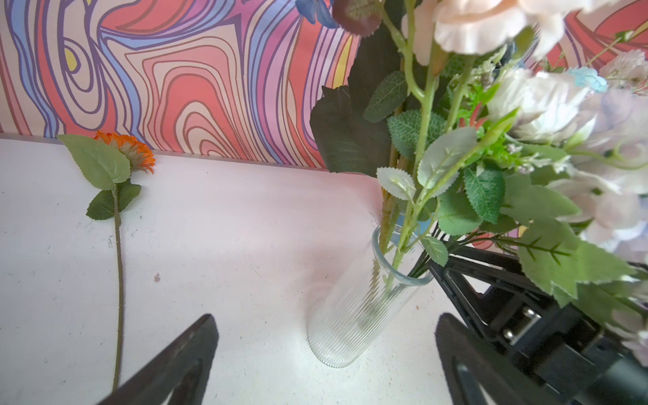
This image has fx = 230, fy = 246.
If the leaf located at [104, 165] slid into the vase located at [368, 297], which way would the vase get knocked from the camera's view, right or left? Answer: right
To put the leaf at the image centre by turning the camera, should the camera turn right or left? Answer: left
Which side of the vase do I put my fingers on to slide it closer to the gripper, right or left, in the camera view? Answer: right
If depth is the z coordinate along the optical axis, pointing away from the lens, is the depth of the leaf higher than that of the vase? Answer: yes
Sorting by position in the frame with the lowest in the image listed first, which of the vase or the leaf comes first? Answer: the vase
